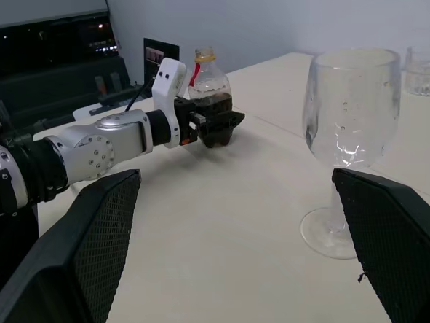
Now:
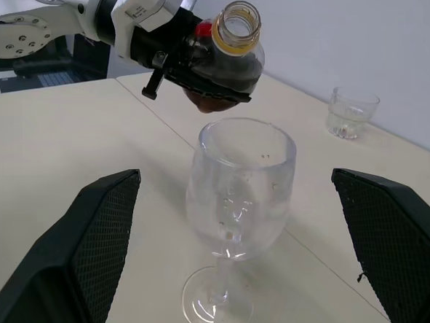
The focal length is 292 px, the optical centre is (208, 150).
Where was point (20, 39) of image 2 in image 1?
moved
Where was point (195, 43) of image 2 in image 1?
moved
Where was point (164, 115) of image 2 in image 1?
[242, 105]
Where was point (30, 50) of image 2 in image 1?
moved
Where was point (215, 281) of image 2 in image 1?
[329, 218]
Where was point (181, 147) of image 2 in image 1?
[265, 126]
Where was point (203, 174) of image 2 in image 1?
[320, 90]
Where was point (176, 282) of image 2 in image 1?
[293, 222]
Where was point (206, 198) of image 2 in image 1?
[326, 110]
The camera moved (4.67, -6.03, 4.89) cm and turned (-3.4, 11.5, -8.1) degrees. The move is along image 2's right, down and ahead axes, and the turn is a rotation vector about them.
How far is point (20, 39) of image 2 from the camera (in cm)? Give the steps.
Match in image 1: it moved, so can't triangulate
Estimated depth ≈ 23.1 cm
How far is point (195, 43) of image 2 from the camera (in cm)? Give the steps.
Match in image 1: it moved, so can't triangulate
Estimated depth ≈ 21.3 cm
